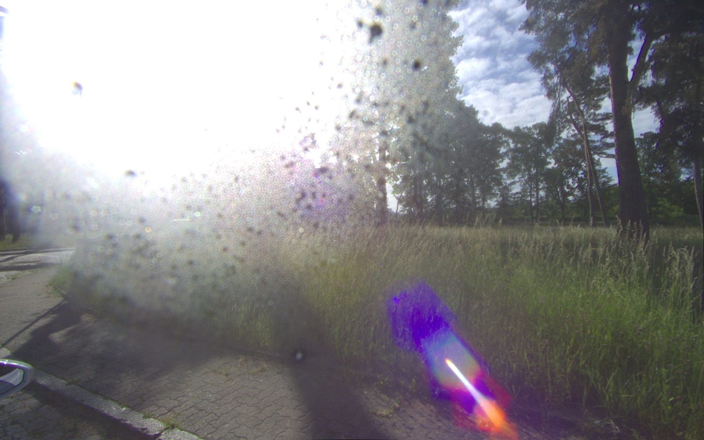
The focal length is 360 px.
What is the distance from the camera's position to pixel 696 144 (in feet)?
26.2

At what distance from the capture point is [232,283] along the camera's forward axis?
5.22m

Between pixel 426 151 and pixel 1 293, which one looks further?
pixel 426 151

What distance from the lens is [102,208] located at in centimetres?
5515

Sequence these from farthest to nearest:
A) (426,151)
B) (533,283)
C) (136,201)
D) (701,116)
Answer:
(136,201), (426,151), (701,116), (533,283)

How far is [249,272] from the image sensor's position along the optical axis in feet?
19.4

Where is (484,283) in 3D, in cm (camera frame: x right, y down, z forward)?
(155, 64, 424)

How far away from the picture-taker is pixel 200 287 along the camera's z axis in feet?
18.8

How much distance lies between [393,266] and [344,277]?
779mm

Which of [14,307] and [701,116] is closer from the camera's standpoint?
[14,307]

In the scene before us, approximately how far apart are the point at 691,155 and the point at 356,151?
13721 mm

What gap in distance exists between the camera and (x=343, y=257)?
5.24 meters

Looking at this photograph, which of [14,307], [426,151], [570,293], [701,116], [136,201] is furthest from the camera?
[136,201]

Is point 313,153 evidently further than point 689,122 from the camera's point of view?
Yes

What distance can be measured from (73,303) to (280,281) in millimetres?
4821

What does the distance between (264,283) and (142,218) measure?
53206 millimetres

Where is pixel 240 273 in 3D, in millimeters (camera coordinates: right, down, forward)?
(-1711, 687, 5496)

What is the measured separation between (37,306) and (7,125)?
2669 cm

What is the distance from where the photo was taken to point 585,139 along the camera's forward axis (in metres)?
42.6

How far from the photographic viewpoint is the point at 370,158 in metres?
20.0

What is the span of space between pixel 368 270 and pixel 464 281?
4.78ft

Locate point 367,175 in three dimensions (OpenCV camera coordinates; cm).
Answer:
(85, -275, 1994)

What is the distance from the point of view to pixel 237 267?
602cm
